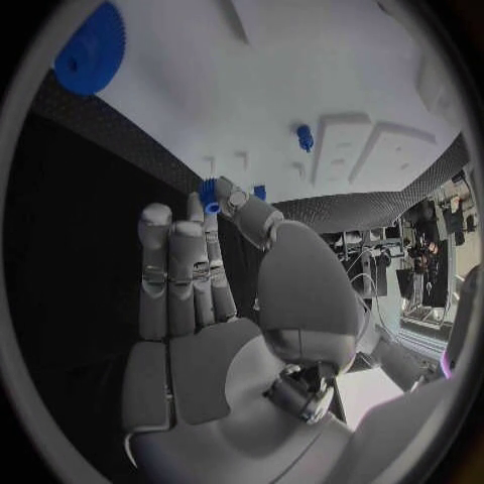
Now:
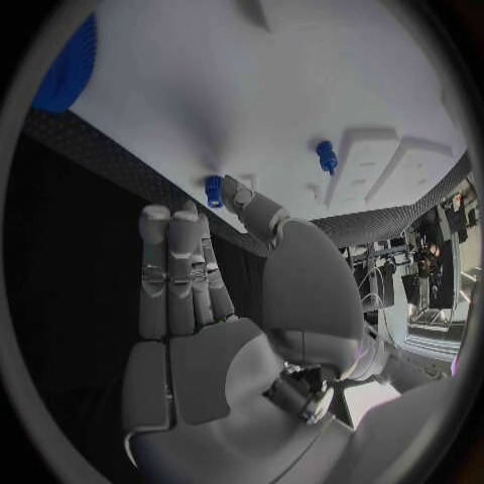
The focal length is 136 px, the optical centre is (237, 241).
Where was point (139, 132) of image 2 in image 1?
[150, 117]
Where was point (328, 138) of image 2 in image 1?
[306, 122]
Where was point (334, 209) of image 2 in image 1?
[320, 188]
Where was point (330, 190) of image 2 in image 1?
[313, 169]
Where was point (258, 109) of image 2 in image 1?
[245, 100]
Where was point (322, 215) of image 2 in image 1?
[309, 194]
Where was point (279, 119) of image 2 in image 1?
[262, 108]
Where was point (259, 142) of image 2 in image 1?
[247, 126]
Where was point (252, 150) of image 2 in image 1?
[242, 132]
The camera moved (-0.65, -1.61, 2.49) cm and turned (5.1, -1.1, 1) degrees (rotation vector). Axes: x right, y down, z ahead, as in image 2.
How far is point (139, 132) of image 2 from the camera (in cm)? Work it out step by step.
Match in image 1: (150, 117)
Lens distortion: too large to triangulate
Depth by eye ~ 7.0 cm
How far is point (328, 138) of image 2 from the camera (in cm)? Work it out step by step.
Match in image 1: (306, 122)
Lens distortion: too large to triangulate
Depth by eye ~ 7.8 cm
